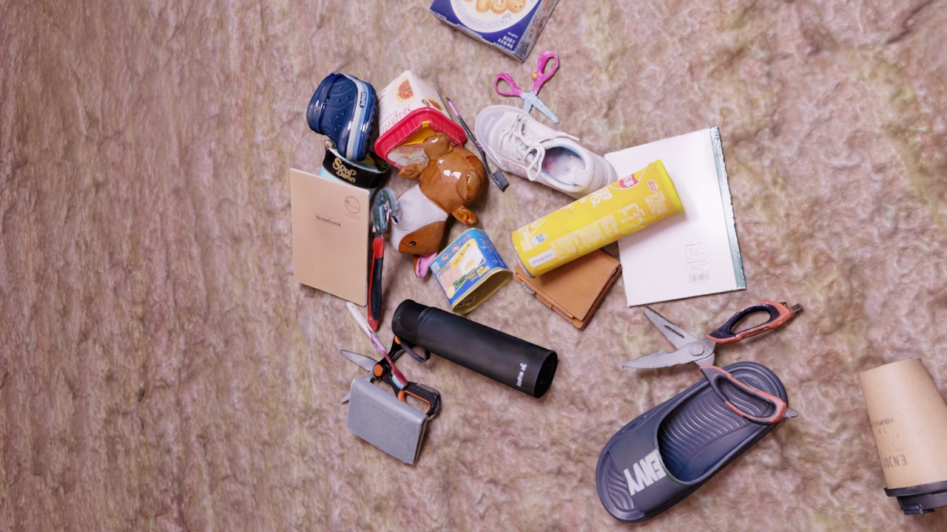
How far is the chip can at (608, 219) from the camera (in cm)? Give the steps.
Edges: (517, 254), (674, 184)
Actual size across the view ≈ 22.0 cm
Size in pixels = √((674 - 517)² + (254 - 184)²) = 172 px
Focal length ≈ 680 px
Depth = focal length · actual size / size in pixels = 680 · 22.0 / 172 = 87.0 cm
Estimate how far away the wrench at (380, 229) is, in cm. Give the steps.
Edges: (387, 187), (377, 328)
Actual size across the view ≈ 21.3 cm
Size in pixels = √((387 - 377)² + (328 - 187)²) = 141 px
Depth = focal length · actual size / size in pixels = 680 · 21.3 / 141 = 102.7 cm
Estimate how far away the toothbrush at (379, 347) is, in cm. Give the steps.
Edges: (348, 301), (405, 386)
Actual size across the view ≈ 16.2 cm
Size in pixels = √((405 - 348)² + (386 - 301)²) = 102 px
Depth = focal length · actual size / size in pixels = 680 · 16.2 / 102 = 108.0 cm
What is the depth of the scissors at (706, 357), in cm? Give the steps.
Edges: (643, 309), (802, 309)
Actual size across the view ≈ 18.8 cm
Size in pixels = 802 - 643 = 159 px
Depth = focal length · actual size / size in pixels = 680 · 18.8 / 159 = 80.4 cm
